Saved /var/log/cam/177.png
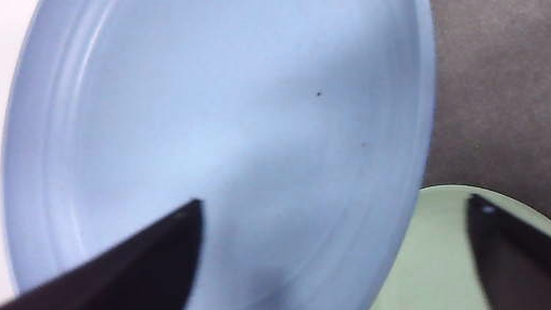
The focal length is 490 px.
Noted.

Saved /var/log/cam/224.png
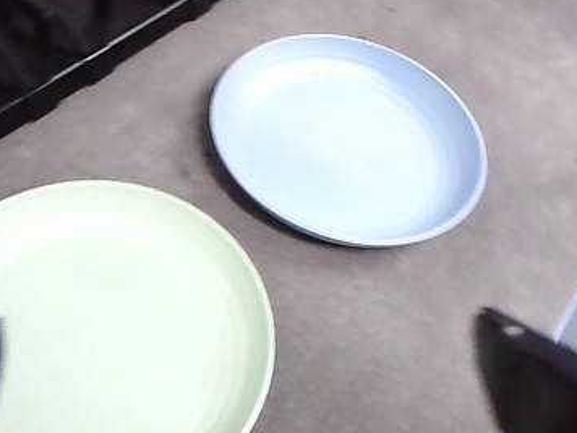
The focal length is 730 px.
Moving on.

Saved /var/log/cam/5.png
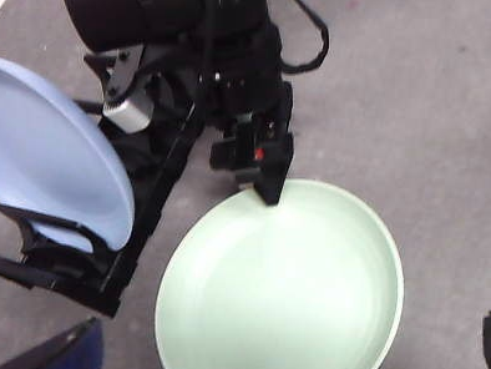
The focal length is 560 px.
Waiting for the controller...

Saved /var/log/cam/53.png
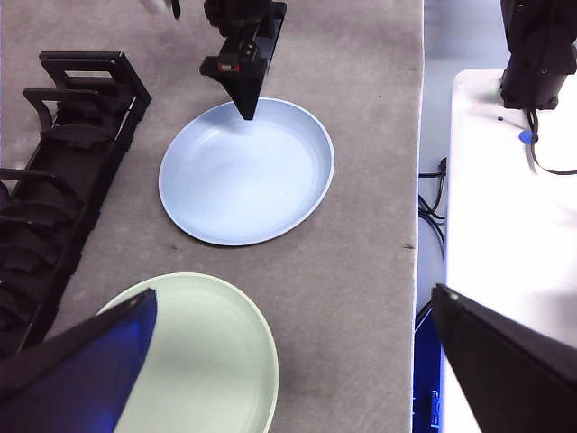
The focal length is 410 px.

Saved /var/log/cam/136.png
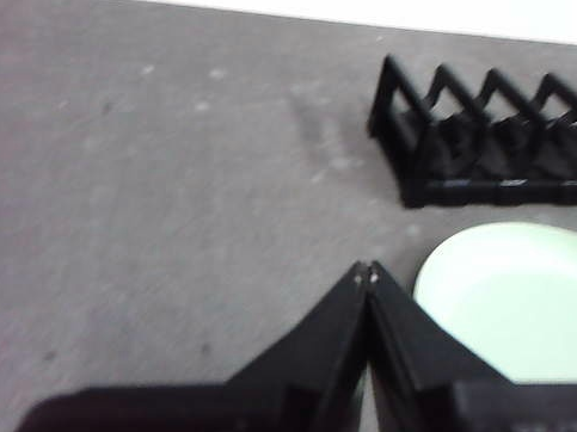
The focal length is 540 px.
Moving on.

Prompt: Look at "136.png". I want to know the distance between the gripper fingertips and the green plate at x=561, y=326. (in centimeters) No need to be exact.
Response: About 26 centimetres from the green plate at x=561, y=326.

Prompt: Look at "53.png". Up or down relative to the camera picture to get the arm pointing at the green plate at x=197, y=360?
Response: Down, toward the green plate at x=197, y=360.

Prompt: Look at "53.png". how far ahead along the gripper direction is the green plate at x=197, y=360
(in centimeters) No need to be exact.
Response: It's 20 centimetres.

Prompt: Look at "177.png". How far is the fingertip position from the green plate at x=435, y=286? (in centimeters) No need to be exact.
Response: Approximately 26 centimetres.

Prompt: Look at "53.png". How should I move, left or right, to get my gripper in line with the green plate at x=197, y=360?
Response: Left, judging by the image.

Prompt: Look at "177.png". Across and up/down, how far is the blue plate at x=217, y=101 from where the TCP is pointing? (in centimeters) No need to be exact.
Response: Jog 4 centimetres left and 2 centimetres up.

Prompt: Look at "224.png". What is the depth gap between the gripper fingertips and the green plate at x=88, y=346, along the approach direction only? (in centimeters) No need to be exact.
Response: The green plate at x=88, y=346: 24 centimetres.

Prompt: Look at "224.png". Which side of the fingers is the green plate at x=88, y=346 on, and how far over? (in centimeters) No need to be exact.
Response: 9 centimetres left.

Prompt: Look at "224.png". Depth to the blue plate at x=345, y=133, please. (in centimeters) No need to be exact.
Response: I'd say 55 centimetres.

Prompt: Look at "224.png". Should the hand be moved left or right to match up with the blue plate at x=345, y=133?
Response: Going by the photo, right.

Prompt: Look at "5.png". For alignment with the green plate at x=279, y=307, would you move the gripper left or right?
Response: left

